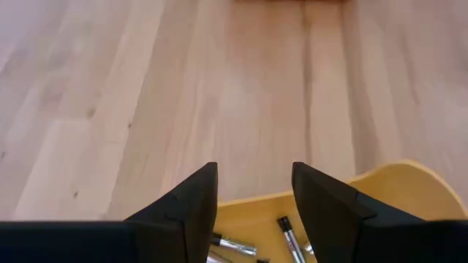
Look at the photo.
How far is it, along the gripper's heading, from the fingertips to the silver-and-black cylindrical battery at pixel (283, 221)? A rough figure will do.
Roughly 7 cm.
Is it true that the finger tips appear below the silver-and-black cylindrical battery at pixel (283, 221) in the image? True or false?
False.
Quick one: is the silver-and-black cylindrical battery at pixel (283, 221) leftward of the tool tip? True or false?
False.
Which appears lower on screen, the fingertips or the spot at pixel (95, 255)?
The spot at pixel (95, 255).
